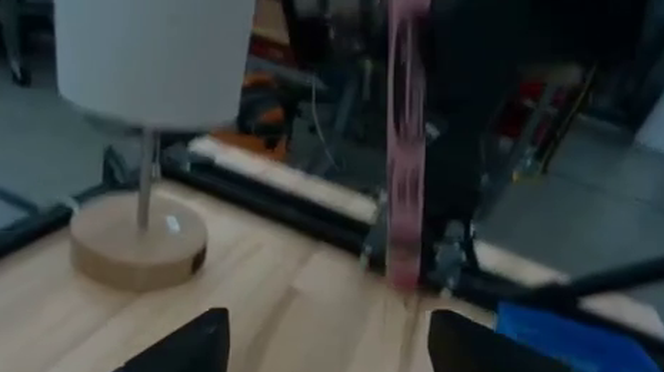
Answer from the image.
What's the straight-line gap from fingertip to the crayon? Roughly is fine. Say it as you would aloud.
Answer:
Forty-five millimetres
